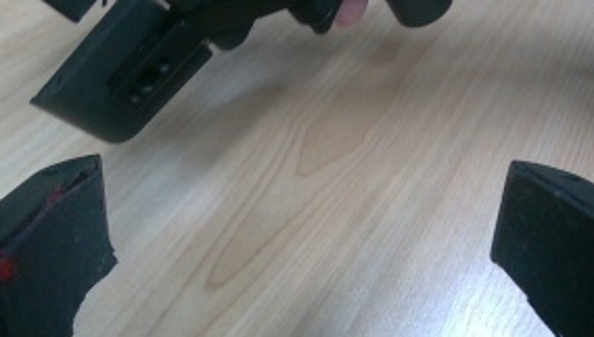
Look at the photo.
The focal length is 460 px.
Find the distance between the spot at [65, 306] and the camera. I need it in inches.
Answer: 2.7 inches.
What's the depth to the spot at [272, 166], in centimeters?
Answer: 19.1 centimeters.
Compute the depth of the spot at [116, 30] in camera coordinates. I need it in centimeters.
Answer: 9.7 centimeters.
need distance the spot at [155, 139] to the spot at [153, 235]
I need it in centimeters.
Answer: 4.5 centimeters.
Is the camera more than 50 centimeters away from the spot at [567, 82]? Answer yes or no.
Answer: No.
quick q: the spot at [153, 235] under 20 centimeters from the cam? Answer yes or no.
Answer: Yes.
